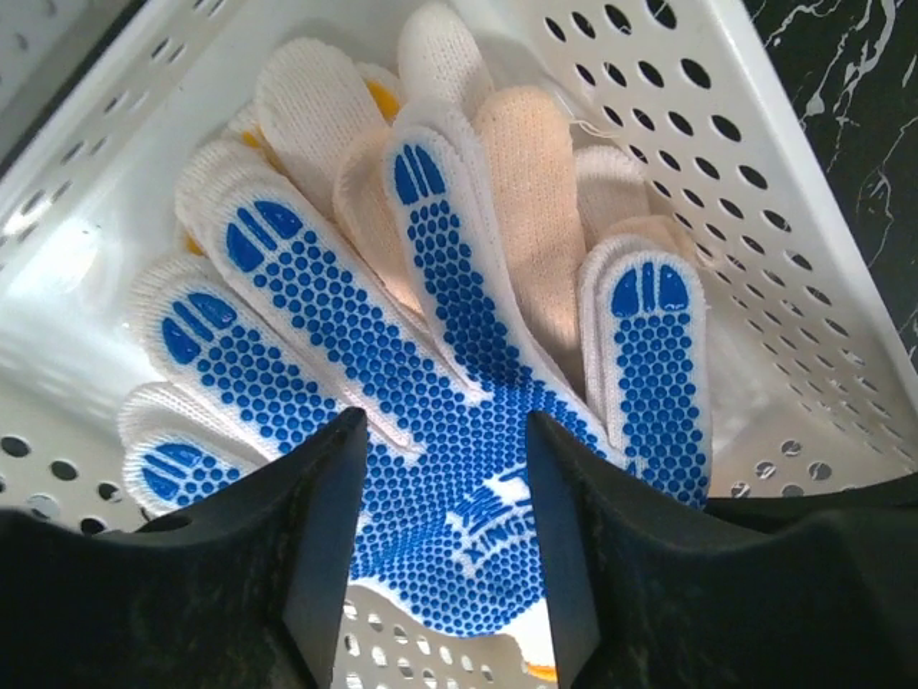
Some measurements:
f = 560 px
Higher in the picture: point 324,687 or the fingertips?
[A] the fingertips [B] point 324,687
[A]
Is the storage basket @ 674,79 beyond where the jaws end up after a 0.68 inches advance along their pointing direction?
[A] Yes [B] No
[A]
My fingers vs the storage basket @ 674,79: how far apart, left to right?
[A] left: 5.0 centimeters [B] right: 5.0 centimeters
[B]
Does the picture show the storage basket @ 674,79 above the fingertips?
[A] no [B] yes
[B]
